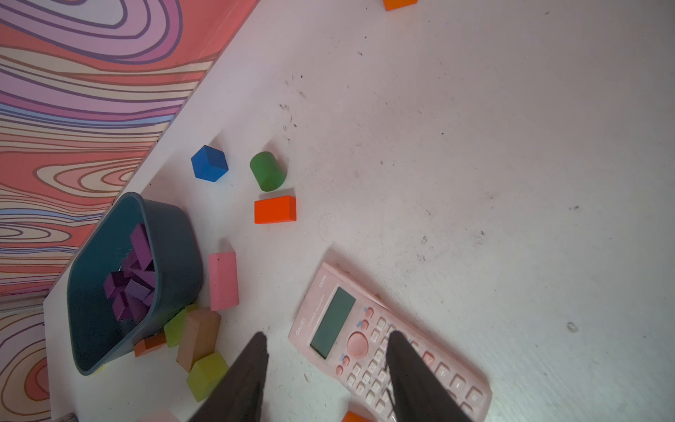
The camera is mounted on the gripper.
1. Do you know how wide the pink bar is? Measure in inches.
1.3
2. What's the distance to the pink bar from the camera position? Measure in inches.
11.0
